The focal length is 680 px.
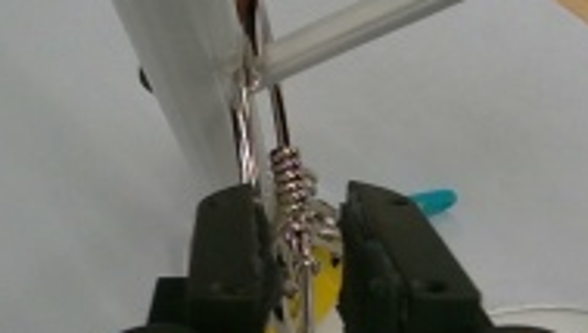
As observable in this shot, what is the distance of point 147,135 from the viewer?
0.287 meters

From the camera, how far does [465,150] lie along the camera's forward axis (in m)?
0.275

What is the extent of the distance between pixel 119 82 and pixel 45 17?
0.055 metres

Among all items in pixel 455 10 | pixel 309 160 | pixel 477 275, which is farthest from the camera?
pixel 455 10

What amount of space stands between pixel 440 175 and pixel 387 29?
0.158 metres

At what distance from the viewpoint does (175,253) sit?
0.264m

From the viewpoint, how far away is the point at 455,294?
0.076 metres

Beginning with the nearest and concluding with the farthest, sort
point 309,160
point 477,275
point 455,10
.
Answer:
point 477,275
point 309,160
point 455,10

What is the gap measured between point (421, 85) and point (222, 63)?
18.0cm

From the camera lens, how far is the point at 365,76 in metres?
0.292

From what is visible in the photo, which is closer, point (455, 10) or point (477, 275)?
point (477, 275)

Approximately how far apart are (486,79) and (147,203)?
0.149 meters

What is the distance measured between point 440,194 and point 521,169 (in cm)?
3.5

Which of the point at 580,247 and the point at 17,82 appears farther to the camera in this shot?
the point at 17,82

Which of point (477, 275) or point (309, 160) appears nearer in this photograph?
point (477, 275)

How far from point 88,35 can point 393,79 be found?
0.140 metres

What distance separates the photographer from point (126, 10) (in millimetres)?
106

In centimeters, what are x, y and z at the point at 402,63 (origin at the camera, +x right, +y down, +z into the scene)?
(4.5, -4.3, 29.4)

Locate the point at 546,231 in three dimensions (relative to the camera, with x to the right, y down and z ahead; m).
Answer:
(0.094, 0.025, 0.259)

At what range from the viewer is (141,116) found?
11.46 inches

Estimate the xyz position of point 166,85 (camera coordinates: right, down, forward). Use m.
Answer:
(-0.023, -0.015, 0.122)

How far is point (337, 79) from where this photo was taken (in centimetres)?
29.2

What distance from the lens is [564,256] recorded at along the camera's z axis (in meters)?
0.255
